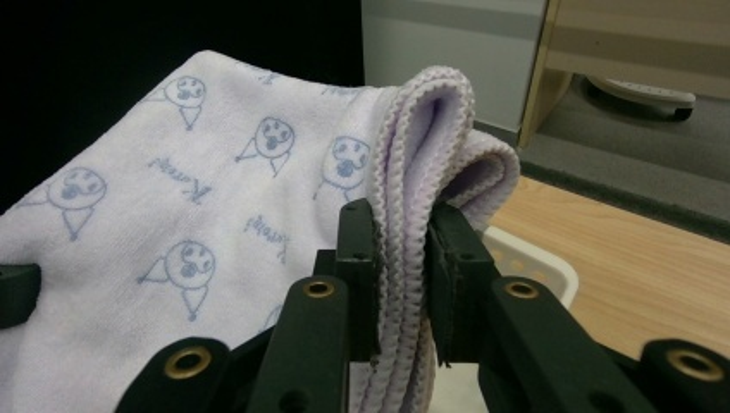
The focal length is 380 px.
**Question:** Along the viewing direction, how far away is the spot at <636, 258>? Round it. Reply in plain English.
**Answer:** The camera depth at the spot at <636, 258> is 13 in.

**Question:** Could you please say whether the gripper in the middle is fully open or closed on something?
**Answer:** The gripper is closed on the folded cloth.

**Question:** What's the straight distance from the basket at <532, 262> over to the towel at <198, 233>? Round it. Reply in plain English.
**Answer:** Taking depth into account, the basket at <532, 262> and the towel at <198, 233> are 8 in apart.

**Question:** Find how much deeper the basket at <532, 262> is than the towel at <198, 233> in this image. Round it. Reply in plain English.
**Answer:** Measured from the camera, the basket at <532, 262> sits behind the towel at <198, 233> by 4 in.

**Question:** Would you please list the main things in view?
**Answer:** Patterned cloth, dark gripper, white plastic container, wooden surface, grey carpet

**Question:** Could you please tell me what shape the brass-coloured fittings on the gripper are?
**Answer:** Round, ring-like

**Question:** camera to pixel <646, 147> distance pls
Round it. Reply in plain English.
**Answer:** Pixel <646, 147> appears at a camera distance of 54 in.

